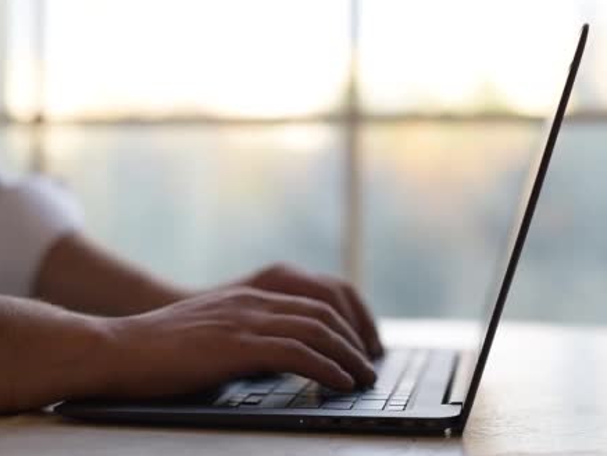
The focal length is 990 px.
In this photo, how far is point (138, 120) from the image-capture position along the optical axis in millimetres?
2350

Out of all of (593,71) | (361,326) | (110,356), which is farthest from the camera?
(593,71)

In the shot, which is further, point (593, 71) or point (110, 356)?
point (593, 71)

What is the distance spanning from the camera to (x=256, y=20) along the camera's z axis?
227cm

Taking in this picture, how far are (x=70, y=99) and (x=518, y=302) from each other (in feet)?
3.80

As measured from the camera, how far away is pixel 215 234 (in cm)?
239

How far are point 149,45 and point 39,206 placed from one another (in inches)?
43.7

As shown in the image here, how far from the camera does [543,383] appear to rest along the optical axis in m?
0.90

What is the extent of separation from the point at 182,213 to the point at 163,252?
0.11 metres

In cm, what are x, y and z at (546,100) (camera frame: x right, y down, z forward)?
(53, -28, 215)

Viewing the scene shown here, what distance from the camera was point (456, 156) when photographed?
2.24 meters

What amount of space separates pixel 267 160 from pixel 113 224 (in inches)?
16.4

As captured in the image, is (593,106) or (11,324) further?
(593,106)

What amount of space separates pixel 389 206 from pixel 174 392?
1605 mm

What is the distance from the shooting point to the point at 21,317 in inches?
28.4

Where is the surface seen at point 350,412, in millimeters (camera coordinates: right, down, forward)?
(32, 123, 661)

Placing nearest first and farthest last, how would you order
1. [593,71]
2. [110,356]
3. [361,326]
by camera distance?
[110,356], [361,326], [593,71]

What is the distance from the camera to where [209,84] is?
2.30 metres

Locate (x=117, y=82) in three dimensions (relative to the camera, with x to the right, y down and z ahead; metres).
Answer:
(-0.44, -0.34, 2.34)

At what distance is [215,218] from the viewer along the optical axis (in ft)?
7.81

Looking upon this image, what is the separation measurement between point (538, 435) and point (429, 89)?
1.61 meters

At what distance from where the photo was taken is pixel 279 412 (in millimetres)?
660

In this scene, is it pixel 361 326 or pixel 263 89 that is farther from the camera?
pixel 263 89
